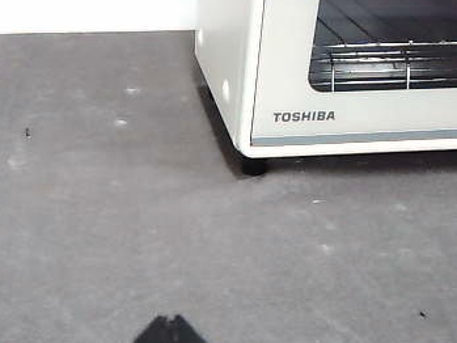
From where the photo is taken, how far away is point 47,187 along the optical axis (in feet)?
1.304

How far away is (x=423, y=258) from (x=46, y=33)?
0.508 meters

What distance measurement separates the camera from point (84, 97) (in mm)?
535

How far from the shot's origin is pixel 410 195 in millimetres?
423

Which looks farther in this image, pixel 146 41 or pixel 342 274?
pixel 146 41

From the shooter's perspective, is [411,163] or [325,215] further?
[411,163]

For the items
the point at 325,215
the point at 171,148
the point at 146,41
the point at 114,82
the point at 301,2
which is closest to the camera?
the point at 301,2

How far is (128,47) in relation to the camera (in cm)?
66.1

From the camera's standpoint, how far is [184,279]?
1.066 feet

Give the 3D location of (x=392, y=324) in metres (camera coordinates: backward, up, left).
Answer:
(-0.307, -0.078, -0.083)

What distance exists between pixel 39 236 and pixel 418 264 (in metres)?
0.223

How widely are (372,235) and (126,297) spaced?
161 mm

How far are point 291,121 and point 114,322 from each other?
18.5 cm

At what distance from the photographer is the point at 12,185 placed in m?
0.397

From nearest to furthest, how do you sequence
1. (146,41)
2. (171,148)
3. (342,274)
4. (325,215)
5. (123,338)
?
(123,338)
(342,274)
(325,215)
(171,148)
(146,41)

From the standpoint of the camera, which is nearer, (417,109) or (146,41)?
(417,109)

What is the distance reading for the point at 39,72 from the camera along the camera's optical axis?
0.580m

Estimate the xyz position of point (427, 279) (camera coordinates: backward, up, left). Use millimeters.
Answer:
(-342, -61, -110)

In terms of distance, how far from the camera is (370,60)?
395mm

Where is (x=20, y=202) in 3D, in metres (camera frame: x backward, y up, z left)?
(-0.378, -0.020, 0.136)

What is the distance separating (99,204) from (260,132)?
118mm

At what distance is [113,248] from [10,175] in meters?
0.116

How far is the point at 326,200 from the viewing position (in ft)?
1.339
